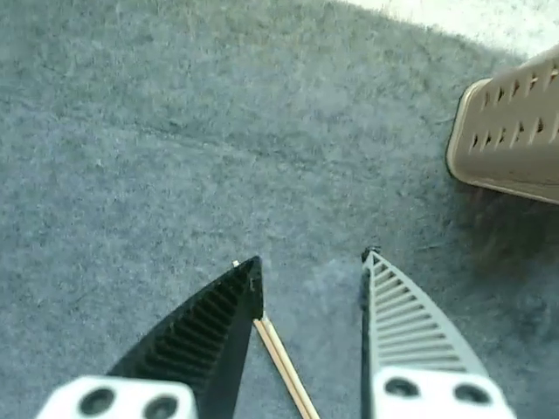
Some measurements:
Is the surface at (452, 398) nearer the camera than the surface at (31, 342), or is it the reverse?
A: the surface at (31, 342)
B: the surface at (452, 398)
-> B: the surface at (452, 398)
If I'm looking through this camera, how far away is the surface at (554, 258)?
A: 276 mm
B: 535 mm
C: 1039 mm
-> A: 276 mm
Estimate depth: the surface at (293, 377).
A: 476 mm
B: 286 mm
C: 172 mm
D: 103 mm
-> B: 286 mm
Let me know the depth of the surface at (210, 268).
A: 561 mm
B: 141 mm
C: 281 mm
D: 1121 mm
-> C: 281 mm
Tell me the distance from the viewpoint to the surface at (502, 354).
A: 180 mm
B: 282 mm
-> B: 282 mm
